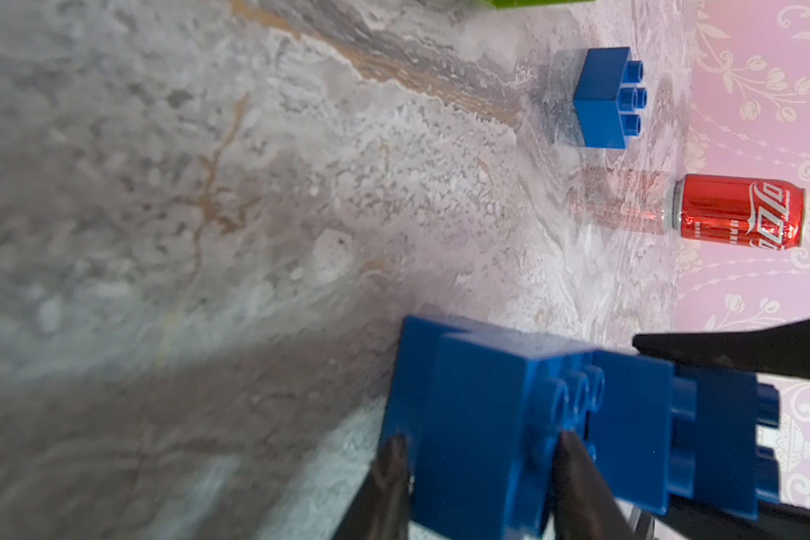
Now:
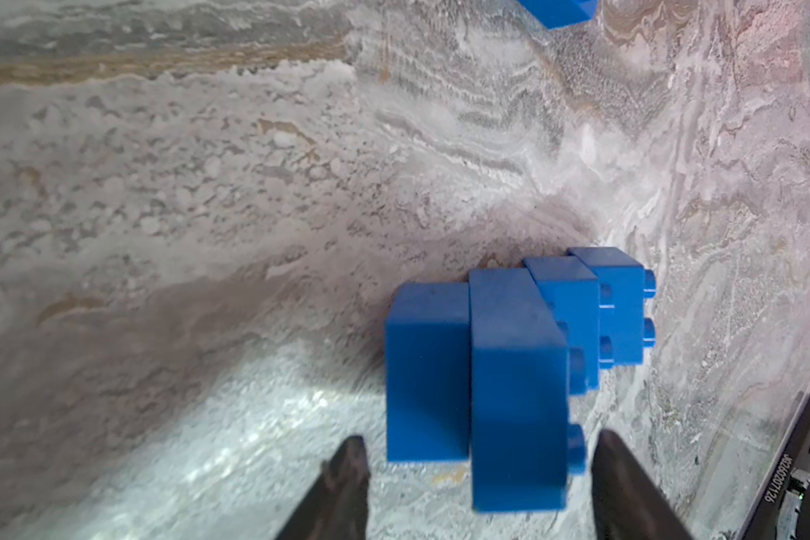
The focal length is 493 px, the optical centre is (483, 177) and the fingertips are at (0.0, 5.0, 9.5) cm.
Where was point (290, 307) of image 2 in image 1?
[460, 313]
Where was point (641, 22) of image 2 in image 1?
[617, 160]
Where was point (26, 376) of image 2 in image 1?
[343, 319]
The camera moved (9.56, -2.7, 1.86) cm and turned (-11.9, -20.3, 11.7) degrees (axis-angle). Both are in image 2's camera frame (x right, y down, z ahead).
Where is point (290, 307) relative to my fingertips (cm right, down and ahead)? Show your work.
In image 1: (460, 313)
Lens distortion: small
Corrected for the turn = (460, 313) rotated by (11.9, 20.3, -11.7) degrees = (655, 195)
Disparity in x = 655 - 290 = 365 px
Pixels from centre = 655 - 483 = 172 px
Depth = (focal length * move right - pixels from centre * move ahead) / disparity = (493 * 9.56 - 172 * 1.86) / 365 = (4713.08 - 319.92) / 365 = 4393.16 / 365 = 12.0 cm
Right of the camera: about -4.7 cm
Down from the camera: about 3.0 cm
From the fingertips = (right, down, depth) - fingertips = (-4.7, 3.0, 12.0) - (0.0, 5.0, 9.5) = (-4.7, -2.0, 2.5) cm
Would closing now pinch that exact spot? no
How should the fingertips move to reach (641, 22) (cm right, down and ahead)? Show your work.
In image 1: (617, 160)
Lens distortion: small
Corrected for the turn = (617, 160) rotated by (11.9, 20.3, -11.7) degrees = (824, -13)
Disparity in x = 824 - 641 = 183 px
Pixels from centre = 824 - 483 = 341 px
Depth = (focal length * move right - pixels from centre * move ahead) / disparity = (493 * 9.56 - 341 * 1.86) / 183 = (4713.08 - 634.26) / 183 = 4078.82 / 183 = 22.3 cm
Right of the camera: about 7.2 cm
Down from the camera: about -6.6 cm
From the fingertips = (right, down, depth) - fingertips = (7.2, -6.6, 22.3) - (0.0, 5.0, 9.5) = (7.2, -11.6, 12.8) cm
Would closing now pinch that exact spot? no
